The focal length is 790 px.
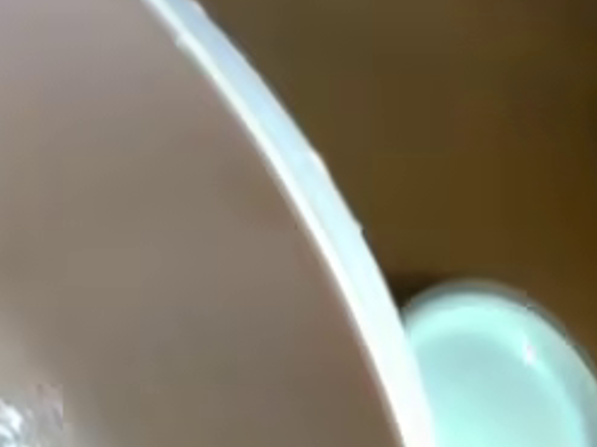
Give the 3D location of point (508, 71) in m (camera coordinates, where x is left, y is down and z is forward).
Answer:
(-0.143, -0.104, 0.525)

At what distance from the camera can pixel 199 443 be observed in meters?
0.130

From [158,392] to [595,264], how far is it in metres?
0.422

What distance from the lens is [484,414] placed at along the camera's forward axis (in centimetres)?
39.7

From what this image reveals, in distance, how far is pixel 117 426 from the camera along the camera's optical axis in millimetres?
139

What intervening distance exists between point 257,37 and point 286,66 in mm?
20

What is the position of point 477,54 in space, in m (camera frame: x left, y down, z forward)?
(-0.119, -0.112, 0.514)

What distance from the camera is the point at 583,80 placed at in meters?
0.571

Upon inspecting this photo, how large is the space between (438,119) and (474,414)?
0.586ft

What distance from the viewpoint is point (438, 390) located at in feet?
1.270

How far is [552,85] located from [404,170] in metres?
0.176

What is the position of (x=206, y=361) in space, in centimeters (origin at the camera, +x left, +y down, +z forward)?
(1.4, 2.2, 12.6)

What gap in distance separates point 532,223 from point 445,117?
0.086m

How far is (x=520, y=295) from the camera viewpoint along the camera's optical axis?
0.447m

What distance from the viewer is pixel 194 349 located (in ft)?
0.418

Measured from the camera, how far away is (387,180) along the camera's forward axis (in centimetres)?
43.0

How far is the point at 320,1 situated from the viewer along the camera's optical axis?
18.05 inches
